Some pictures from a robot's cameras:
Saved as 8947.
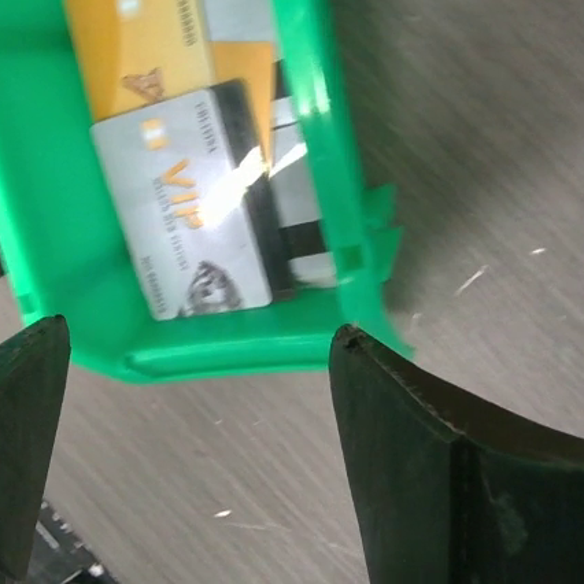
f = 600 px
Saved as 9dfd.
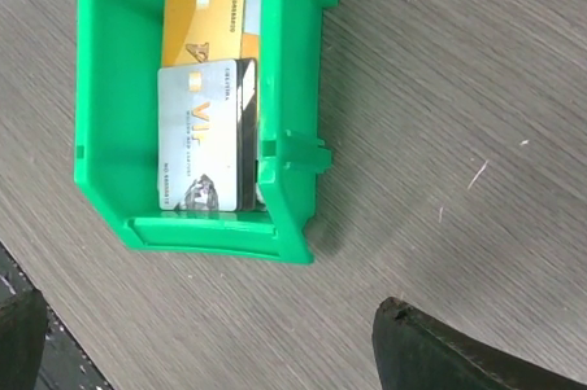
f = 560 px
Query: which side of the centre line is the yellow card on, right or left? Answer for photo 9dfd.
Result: left
